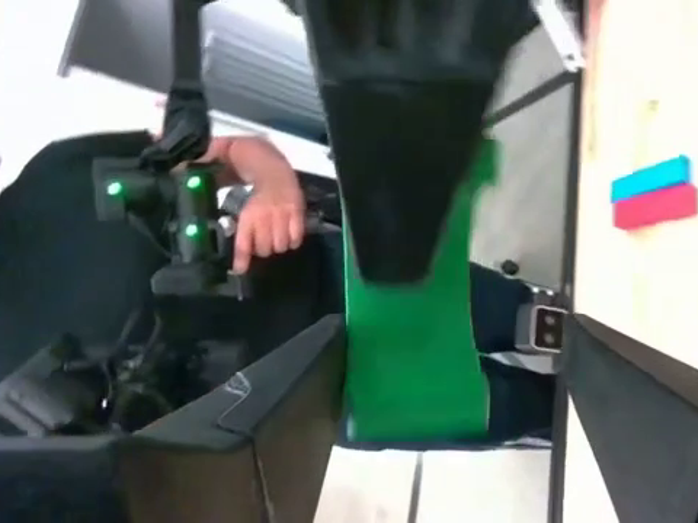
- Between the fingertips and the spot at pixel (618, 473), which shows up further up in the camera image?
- The fingertips.
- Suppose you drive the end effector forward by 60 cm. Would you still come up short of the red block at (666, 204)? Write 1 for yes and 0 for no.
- 0
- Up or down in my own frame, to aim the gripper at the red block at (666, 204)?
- Down.
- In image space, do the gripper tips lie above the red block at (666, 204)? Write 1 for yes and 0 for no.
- 0.
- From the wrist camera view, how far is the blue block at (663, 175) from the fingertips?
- ~37.5 cm.
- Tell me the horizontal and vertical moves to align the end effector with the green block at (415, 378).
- Left: 1.2 cm / down: 0.3 cm.
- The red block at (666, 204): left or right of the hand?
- Right.
